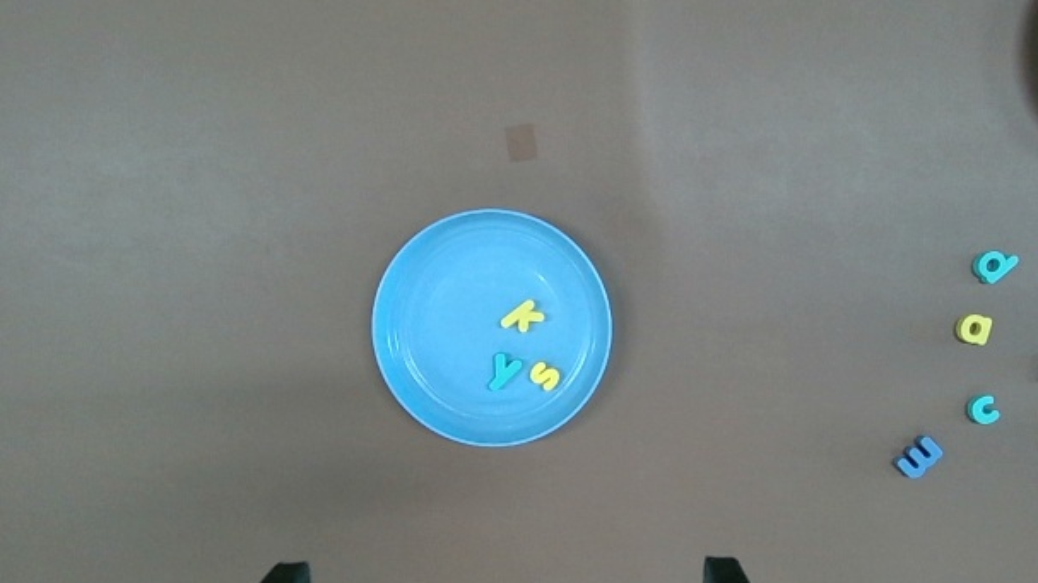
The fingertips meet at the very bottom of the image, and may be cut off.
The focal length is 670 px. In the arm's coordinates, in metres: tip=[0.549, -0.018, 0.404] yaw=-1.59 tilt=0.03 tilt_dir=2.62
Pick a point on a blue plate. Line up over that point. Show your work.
Blue plate: pixel (465, 373)
Going straight down, the gripper lands at: (547, 341)
Error right in the image ≈ -0.071 m
Error up in the image ≈ -0.026 m
Image right, in the arm's axes = (cos(yaw), sin(yaw)) = (cos(-1.59), sin(-1.59)) = (-0.019, -1.000)
Image up, in the arm's axes = (-sin(yaw), cos(yaw)) = (1.000, -0.019)
Move = error right × image right + error up × image up = -0.071 × (-0.019, -1.000) + (-0.026) × (1.000, -0.019) = (-0.025, 0.071) m
Goal = tip + move = (0.549, -0.018) + (-0.025, 0.071) = (0.524, 0.053) m
Distance to move = √((-0.025)² + 0.071²) = 0.075 m
Already lined up (within 0.02 m)? 0.075 ≥ 0.02, so no
